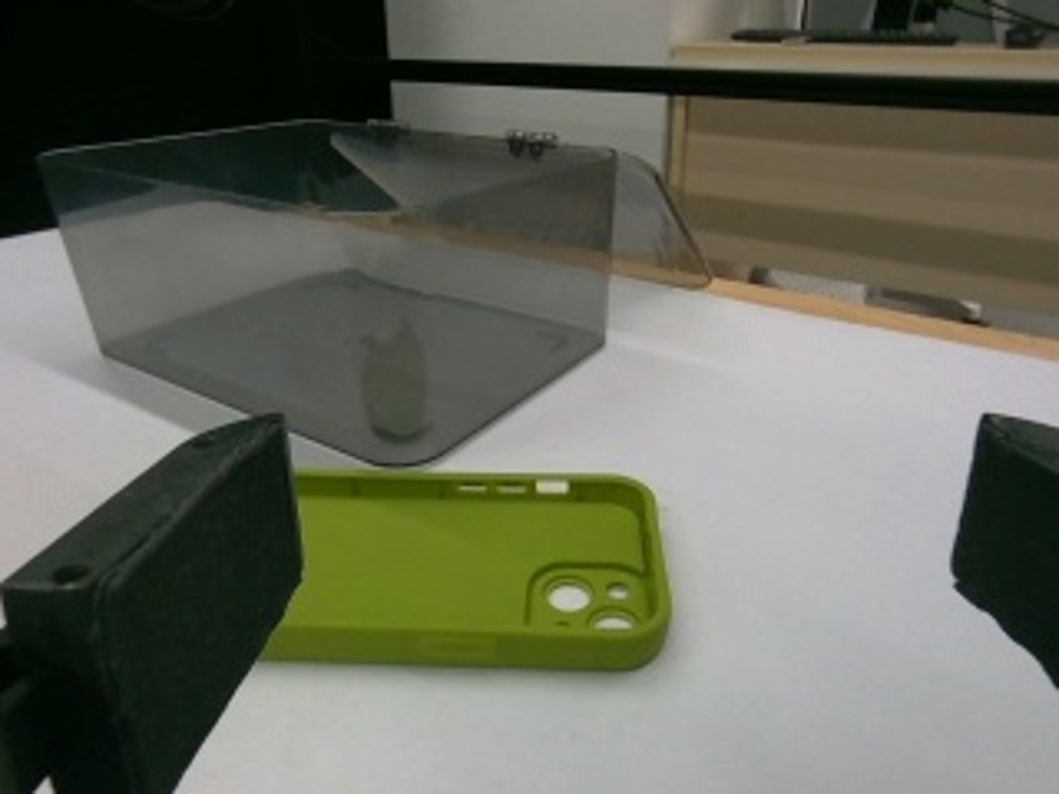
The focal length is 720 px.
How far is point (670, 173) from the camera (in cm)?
150.0
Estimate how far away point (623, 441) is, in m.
0.294
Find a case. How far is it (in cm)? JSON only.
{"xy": [474, 570], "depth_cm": 22.1}
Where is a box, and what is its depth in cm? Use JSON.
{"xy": [339, 315], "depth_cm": 25.0}
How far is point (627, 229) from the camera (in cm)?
43.3
